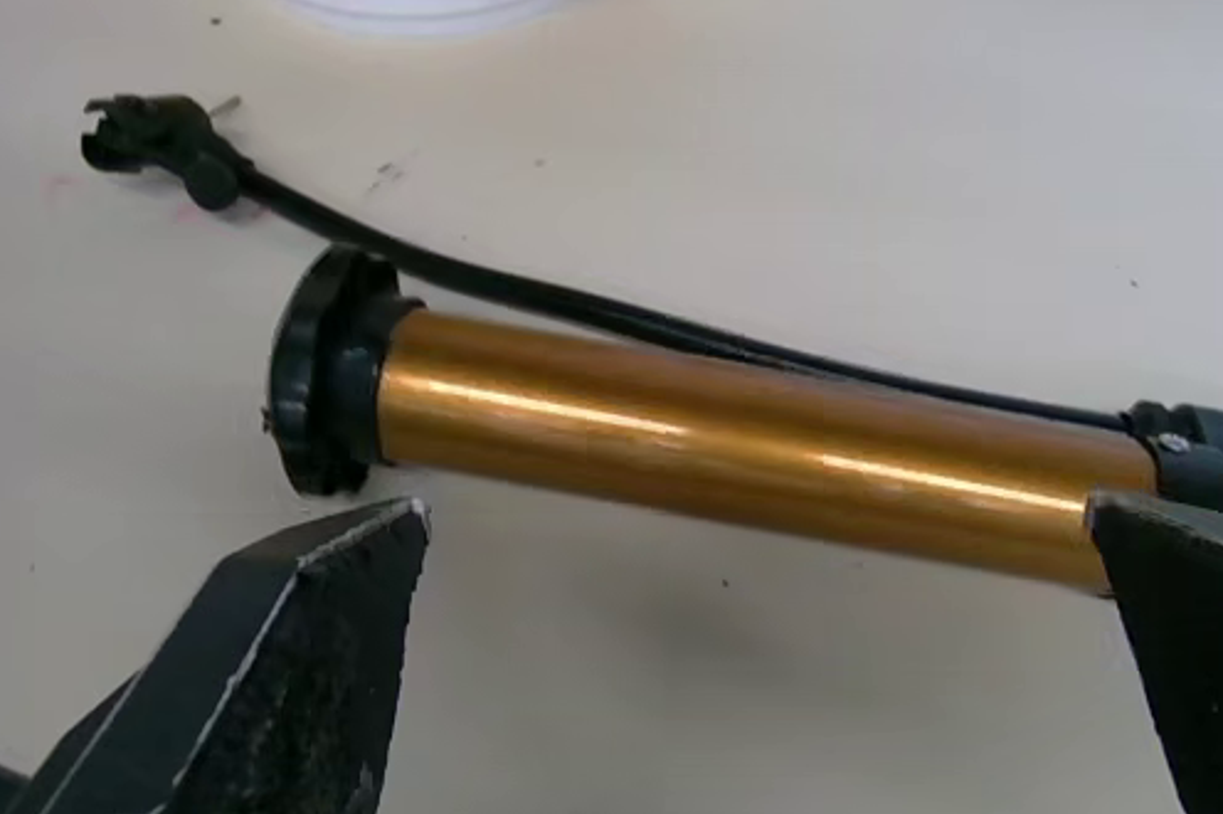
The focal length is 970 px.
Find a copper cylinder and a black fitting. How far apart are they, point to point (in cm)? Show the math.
Copper cylinder: pixel (706, 437), depth ≈ 16.5 cm
Black fitting: pixel (346, 312), depth ≈ 17.2 cm
Offset in the image plane ≈ 6.8 cm
Depth offset = 17.2 − 16.5 = 0.7 cm
Distance = √(offset in the image plane² + depth offset²) = √(6.8² + 0.7²) = 6.8 cm
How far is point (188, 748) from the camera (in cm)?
5.8
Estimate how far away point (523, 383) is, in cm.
16.7
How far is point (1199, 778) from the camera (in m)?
0.082
